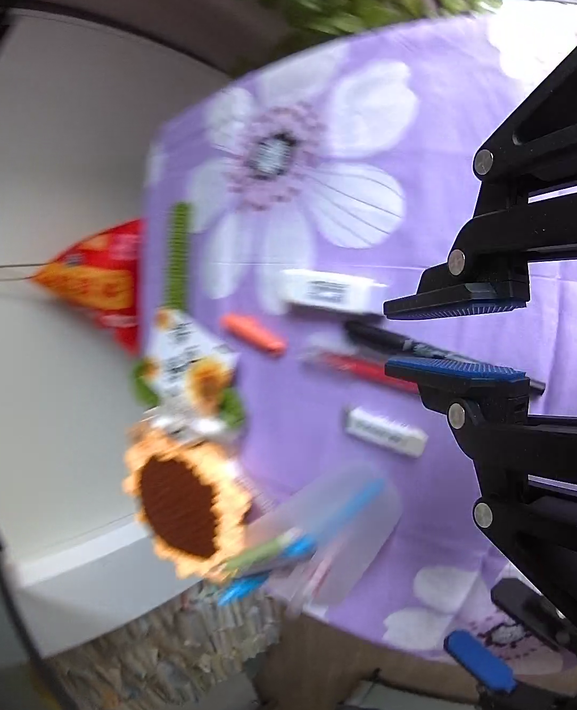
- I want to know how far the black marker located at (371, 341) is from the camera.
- 21.0cm
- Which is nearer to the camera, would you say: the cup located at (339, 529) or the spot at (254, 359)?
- The cup located at (339, 529)
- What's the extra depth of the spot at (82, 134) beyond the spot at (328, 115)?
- 20.7cm
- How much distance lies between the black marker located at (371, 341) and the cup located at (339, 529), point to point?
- 12.0cm
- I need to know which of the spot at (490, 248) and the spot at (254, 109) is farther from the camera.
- The spot at (254, 109)
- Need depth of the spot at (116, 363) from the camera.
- 56.7cm
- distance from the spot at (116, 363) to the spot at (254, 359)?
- 41.2cm
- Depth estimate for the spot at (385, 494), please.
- 20.9cm
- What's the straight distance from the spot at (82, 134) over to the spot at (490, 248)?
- 67.1cm
